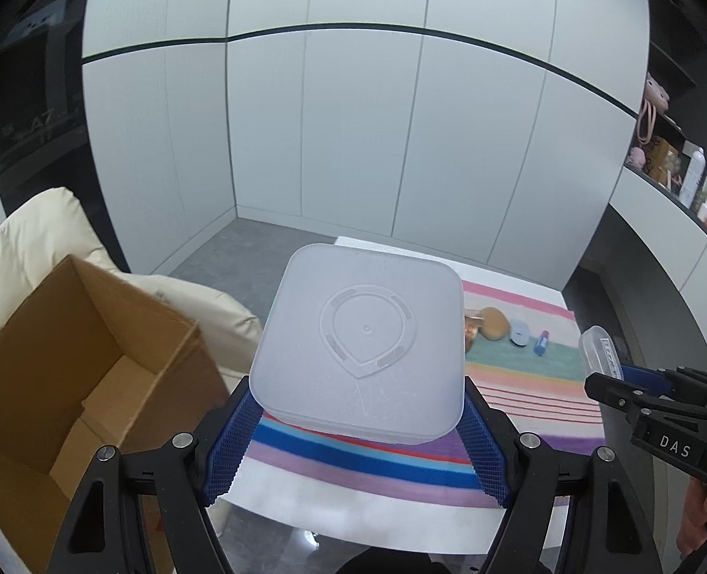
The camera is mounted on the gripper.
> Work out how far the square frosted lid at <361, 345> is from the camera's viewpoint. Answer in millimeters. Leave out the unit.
109
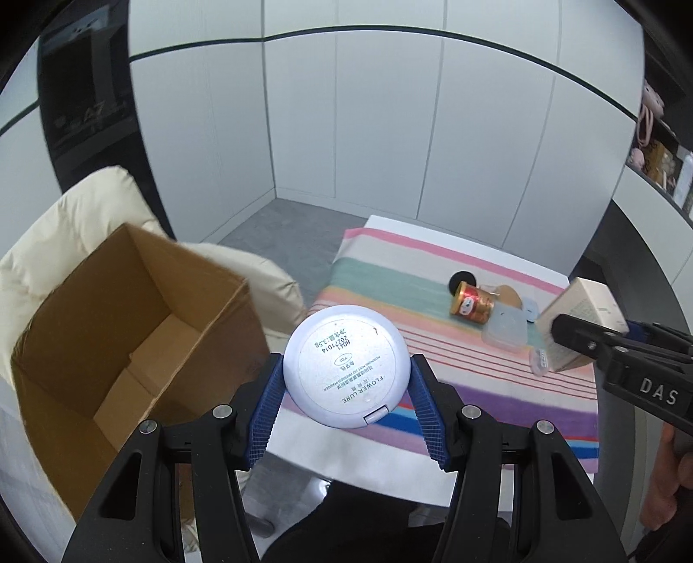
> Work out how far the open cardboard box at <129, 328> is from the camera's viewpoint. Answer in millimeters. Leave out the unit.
351
